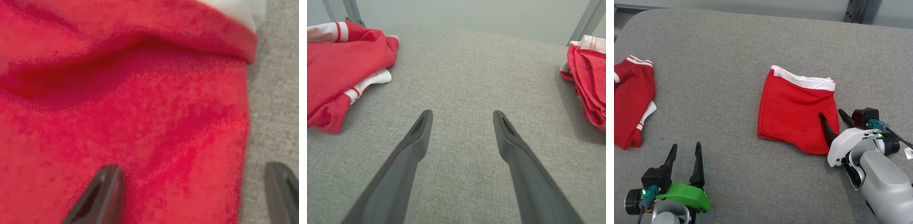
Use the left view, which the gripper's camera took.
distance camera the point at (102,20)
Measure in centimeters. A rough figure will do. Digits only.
10
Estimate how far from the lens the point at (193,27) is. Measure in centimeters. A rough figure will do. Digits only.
10
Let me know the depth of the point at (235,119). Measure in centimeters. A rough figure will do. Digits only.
10
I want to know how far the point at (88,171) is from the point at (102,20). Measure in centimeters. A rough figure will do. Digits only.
4
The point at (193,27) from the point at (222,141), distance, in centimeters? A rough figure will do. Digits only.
3
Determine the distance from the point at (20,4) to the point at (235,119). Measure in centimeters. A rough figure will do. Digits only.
7
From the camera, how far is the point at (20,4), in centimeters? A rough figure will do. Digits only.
11
